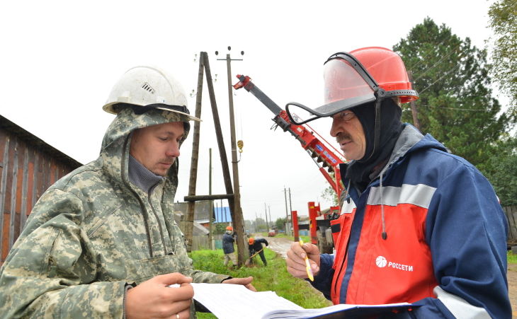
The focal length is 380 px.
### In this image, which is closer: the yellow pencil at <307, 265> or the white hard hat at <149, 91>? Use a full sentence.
Comparing the yellow pencil at <307, 265> with the white hard hat at <149, 91>, the nearer to the camera is the yellow pencil.

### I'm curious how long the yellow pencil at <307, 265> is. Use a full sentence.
From one end to the other, the yellow pencil at <307, 265> is roughly 0.118 meters.

